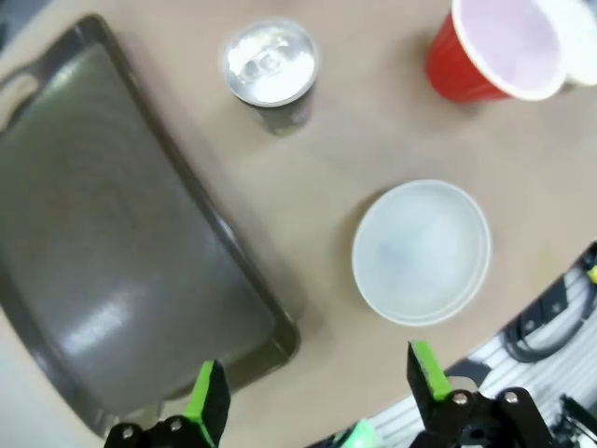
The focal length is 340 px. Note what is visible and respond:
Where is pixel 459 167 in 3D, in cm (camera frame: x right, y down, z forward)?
(16.5, -6.2, 30.0)

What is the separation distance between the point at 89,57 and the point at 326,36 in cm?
21.9

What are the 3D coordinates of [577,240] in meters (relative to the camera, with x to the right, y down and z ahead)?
(0.376, 0.012, 0.329)

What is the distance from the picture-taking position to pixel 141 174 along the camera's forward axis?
0.870 feet

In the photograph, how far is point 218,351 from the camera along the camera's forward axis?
0.30 metres

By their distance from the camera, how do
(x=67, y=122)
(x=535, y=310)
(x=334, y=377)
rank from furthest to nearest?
(x=535, y=310) > (x=334, y=377) > (x=67, y=122)

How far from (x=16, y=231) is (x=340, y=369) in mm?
355

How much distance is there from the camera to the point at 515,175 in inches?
12.18

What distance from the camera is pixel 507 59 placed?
180 millimetres

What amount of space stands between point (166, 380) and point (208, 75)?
0.28 metres

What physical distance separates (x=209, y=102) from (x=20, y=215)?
0.708 feet

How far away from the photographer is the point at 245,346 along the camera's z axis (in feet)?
0.99

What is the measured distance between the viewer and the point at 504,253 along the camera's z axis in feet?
1.06

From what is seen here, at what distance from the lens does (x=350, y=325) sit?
31.2 centimetres

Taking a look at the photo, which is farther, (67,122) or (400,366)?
(400,366)

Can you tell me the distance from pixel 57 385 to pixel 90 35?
36.1cm

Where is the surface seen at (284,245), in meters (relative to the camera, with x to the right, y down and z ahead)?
(-0.006, 0.013, 0.292)

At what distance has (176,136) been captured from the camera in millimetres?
267

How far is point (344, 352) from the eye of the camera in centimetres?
31.6

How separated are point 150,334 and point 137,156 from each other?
0.16m

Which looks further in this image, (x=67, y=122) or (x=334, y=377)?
(x=334, y=377)

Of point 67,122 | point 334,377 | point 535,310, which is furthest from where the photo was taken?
point 535,310
